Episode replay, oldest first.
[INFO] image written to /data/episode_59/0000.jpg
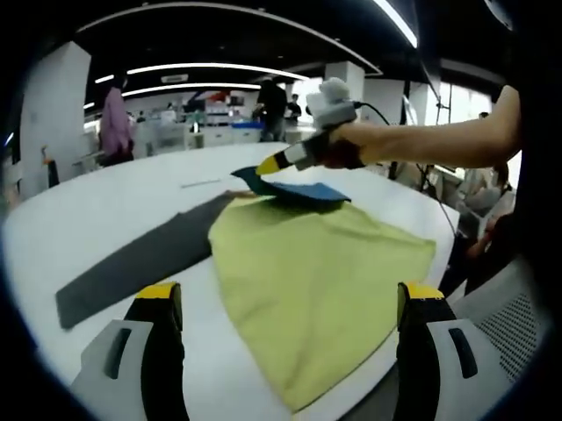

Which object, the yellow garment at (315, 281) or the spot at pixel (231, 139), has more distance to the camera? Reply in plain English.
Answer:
Seen from the camera, of the yellow garment at (315, 281) and the spot at pixel (231, 139) the further one is the spot at pixel (231, 139).
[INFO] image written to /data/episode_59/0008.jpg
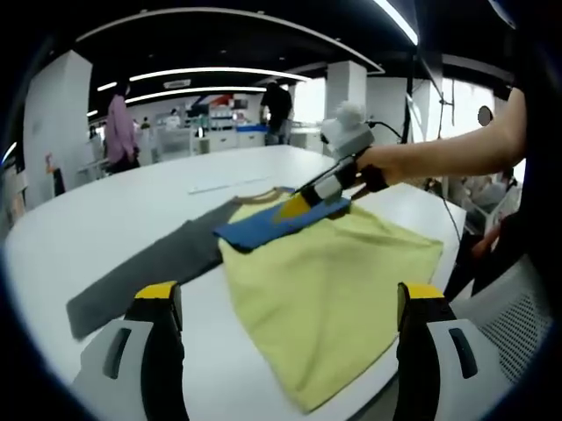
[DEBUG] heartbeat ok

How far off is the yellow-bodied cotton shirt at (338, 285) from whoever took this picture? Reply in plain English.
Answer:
In camera coordinates, the yellow-bodied cotton shirt at (338, 285) has a depth of 8.8 inches.
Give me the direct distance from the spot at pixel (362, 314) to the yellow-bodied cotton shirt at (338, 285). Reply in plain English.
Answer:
The segment joining the spot at pixel (362, 314) and the yellow-bodied cotton shirt at (338, 285) has a length of 2.1 inches.
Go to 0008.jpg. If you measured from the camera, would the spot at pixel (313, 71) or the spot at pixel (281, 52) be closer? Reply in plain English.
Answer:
Measured from the camera, the closer of the spot at pixel (313, 71) and the spot at pixel (281, 52) is the spot at pixel (281, 52).
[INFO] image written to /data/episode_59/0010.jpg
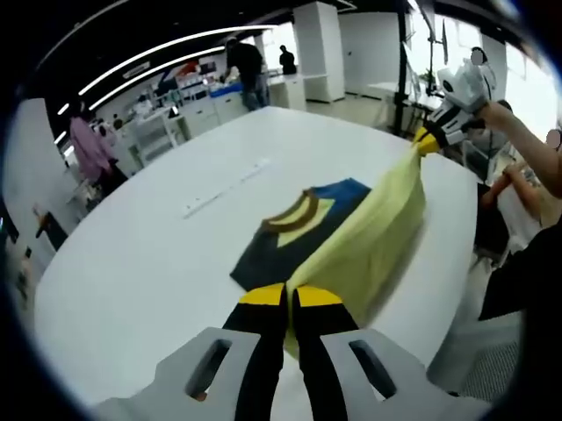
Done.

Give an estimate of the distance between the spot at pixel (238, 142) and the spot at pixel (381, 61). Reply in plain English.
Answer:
In the real scene, the spot at pixel (238, 142) and the spot at pixel (381, 61) are separated by 182.6 inches, point to point.
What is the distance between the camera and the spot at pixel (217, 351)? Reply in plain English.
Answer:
By my estimate, the spot at pixel (217, 351) is 2.0 inches from the camera.
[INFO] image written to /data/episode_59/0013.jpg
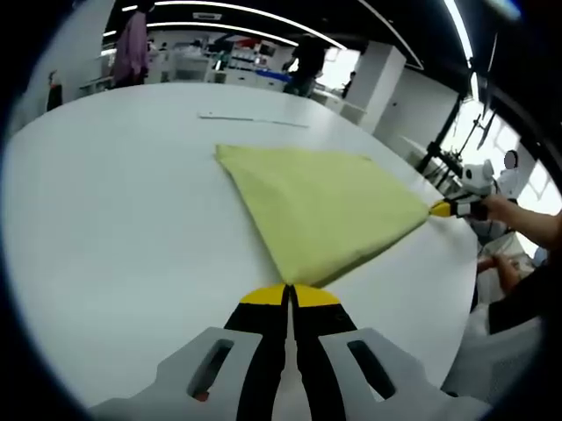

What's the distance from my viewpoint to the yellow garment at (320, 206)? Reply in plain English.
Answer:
The depth of the yellow garment at (320, 206) is 8.2 inches.
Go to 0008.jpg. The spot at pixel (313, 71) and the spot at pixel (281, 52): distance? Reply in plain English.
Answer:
Straight-line distance, the spot at pixel (313, 71) to the spot at pixel (281, 52): 56.3 inches.
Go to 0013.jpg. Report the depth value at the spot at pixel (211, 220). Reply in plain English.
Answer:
Relative to the camera, the spot at pixel (211, 220) sits at a depth of 6.3 inches.
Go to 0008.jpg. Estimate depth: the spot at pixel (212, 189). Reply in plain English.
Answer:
Relative to the camera, the spot at pixel (212, 189) sits at a depth of 19.7 inches.
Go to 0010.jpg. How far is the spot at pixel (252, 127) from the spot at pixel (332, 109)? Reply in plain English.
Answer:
The distance from the spot at pixel (252, 127) to the spot at pixel (332, 109) is 122.8 inches.
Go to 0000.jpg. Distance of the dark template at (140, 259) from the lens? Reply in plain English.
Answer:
Along the camera's viewing axis, the dark template at (140, 259) is 8.1 inches out.
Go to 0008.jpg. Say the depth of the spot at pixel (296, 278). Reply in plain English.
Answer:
By my estimate, the spot at pixel (296, 278) is 9.1 inches from the camera.
